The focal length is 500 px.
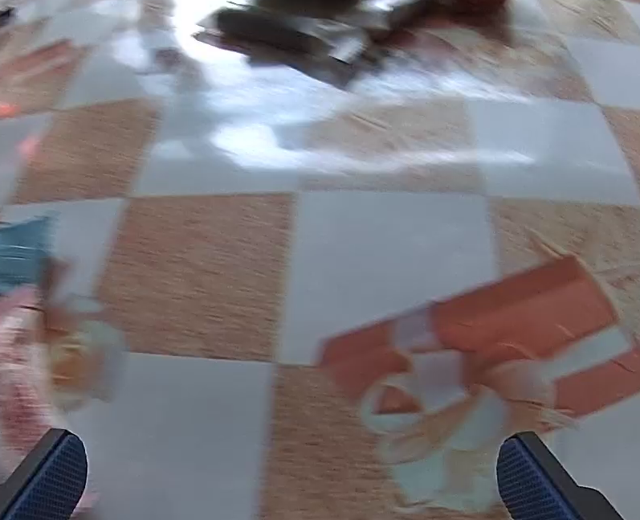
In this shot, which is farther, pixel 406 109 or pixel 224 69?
pixel 224 69

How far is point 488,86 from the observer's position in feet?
0.656

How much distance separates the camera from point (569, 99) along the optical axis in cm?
19.4

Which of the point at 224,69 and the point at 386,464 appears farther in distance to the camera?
the point at 224,69

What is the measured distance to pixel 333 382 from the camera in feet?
0.432

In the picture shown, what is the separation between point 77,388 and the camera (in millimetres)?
134

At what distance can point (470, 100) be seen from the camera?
0.640 feet

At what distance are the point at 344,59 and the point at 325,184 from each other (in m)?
0.069

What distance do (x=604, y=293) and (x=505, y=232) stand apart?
39mm

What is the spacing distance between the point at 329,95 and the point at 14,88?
0.622 ft

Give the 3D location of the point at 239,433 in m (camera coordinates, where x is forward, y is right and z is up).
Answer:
(0.125, -0.021, -0.046)

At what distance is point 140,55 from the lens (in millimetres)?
236

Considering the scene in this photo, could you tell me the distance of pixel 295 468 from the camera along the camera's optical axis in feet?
0.390

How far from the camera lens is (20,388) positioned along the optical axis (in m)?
0.118

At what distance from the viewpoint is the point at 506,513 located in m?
0.108

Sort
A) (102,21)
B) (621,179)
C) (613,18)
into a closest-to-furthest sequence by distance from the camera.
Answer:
(621,179) < (613,18) < (102,21)

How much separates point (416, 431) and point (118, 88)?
20.5 cm

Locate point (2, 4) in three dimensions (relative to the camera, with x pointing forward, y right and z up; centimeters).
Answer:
(33.8, -28.3, 24.0)

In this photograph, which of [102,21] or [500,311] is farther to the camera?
[102,21]

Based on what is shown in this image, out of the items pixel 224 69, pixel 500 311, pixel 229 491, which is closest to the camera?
pixel 229 491

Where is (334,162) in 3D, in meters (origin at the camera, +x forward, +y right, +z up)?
(0.177, 0.005, 0.035)

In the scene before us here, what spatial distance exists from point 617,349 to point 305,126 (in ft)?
0.452

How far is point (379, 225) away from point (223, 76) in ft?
0.367
